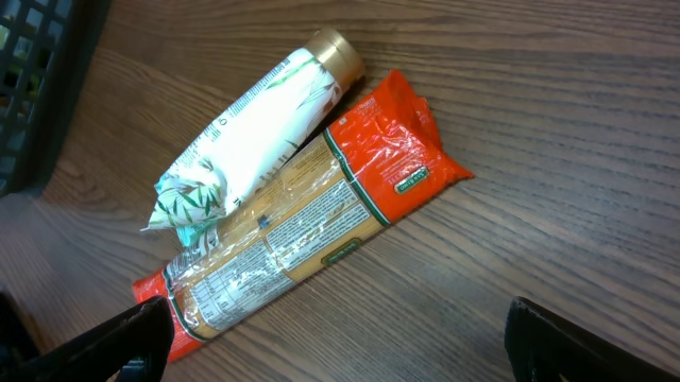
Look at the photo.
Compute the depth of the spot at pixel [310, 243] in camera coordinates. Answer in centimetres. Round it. About 24 centimetres from the camera.
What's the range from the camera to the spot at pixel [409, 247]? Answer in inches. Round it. The spot at pixel [409, 247] sits about 10 inches away.
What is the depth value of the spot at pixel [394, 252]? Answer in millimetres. Close to 247 millimetres.
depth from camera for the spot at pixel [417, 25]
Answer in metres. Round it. 0.27 metres or so.
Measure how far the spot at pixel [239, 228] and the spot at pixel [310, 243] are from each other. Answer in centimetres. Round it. Looks like 6 centimetres.
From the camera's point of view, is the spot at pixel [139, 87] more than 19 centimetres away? yes
